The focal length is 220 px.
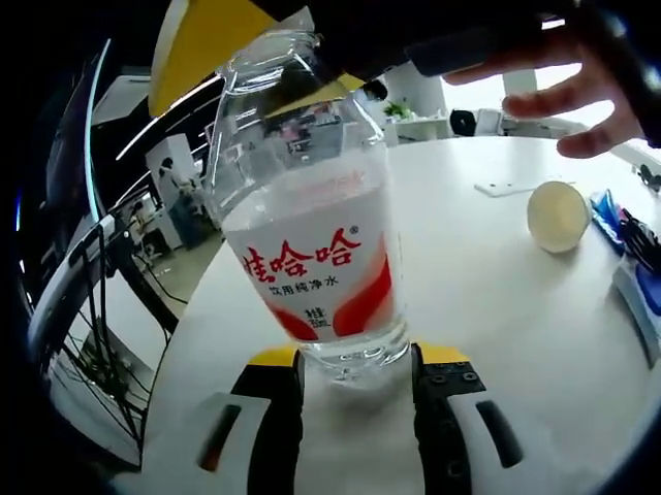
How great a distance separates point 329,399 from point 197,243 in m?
3.630

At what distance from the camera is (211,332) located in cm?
17.4

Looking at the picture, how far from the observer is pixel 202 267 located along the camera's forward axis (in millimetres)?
2123

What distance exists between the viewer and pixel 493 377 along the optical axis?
92mm

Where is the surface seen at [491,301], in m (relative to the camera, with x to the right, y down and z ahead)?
(0.104, 0.036, 0.136)

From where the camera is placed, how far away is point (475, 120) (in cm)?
167.1

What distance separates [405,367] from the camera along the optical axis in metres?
0.117

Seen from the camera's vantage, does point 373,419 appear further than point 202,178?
No

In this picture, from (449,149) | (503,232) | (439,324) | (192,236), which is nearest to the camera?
(439,324)

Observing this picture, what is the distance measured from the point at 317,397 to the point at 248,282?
0.538 ft

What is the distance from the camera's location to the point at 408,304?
15.7 cm

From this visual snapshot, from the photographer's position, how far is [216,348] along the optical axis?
0.514 ft

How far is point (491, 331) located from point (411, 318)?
5.9cm

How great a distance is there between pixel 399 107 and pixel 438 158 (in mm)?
3189

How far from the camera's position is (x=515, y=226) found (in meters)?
0.199

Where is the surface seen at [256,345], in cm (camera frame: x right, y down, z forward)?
(-7.7, 7.5, 15.4)

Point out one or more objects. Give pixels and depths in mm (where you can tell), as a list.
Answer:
- paper cup (562, 216)
- white table (496, 310): 128 mm
- clear water bottle (311, 259)
- white card (503, 188): 281 mm

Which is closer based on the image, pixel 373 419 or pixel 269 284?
pixel 269 284
